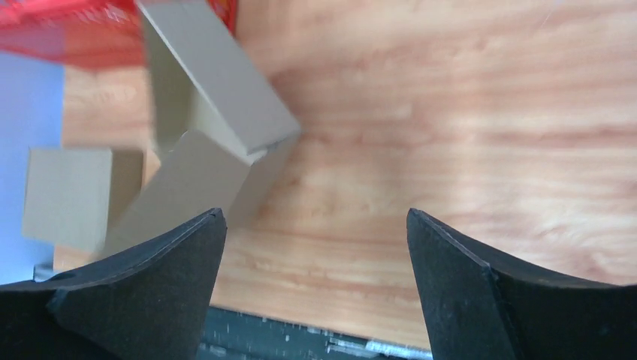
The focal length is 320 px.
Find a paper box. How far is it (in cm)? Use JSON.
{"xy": [83, 180], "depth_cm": 57.4}
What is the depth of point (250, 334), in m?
0.485
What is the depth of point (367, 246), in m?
0.422
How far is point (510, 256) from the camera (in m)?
0.089
